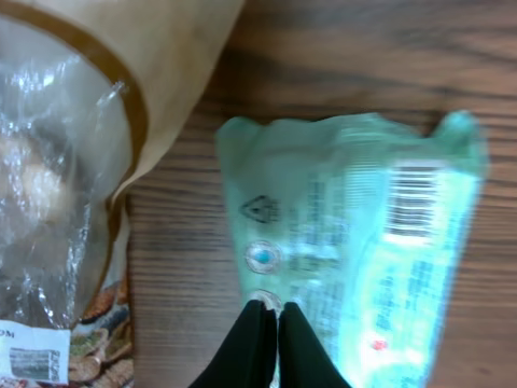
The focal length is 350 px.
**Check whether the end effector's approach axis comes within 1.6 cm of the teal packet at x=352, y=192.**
nope

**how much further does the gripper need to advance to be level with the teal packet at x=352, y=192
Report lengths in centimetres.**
2.0 cm

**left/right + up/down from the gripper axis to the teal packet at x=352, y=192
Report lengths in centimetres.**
2.3 cm to the right / 2.9 cm up

